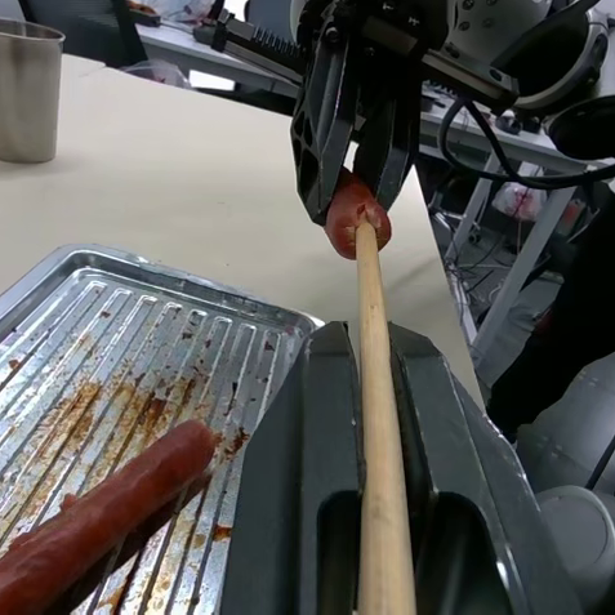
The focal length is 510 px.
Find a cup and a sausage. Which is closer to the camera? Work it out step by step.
Cup: at (13, 57), depth ≈ 33.5 cm
Sausage: at (48, 557), depth ≈ 12.7 cm
Comparison: 12.7 < 33.5
Closer: sausage
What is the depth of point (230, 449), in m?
0.191
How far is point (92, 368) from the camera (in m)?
0.208
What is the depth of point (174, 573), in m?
0.148
